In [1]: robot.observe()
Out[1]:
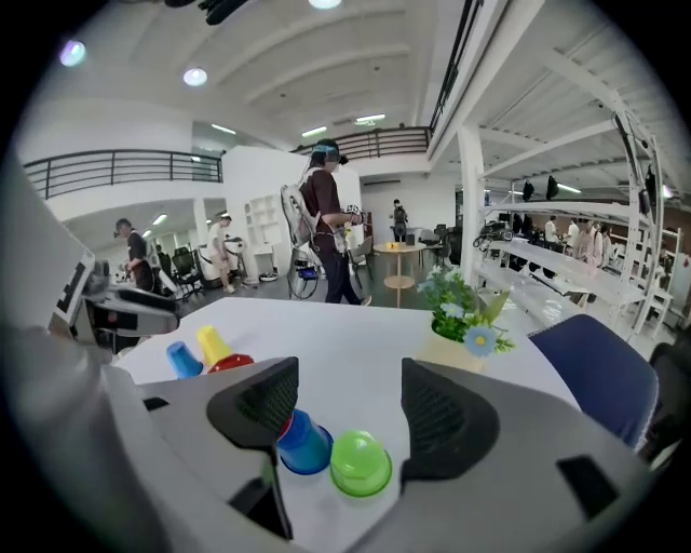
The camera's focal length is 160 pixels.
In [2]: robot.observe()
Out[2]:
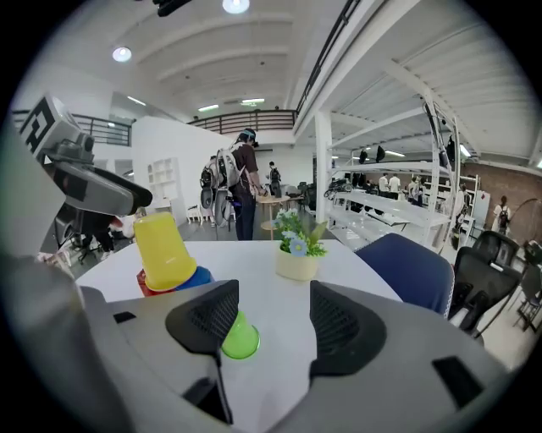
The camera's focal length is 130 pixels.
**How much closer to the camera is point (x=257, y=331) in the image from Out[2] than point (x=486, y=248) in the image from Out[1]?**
4.8 feet

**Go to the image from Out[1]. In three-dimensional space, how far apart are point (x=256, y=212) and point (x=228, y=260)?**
Roughly 5.0 feet

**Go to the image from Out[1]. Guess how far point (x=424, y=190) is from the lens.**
Roughly 15.6 feet

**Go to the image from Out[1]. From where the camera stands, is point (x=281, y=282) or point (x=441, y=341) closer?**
Point (x=441, y=341)

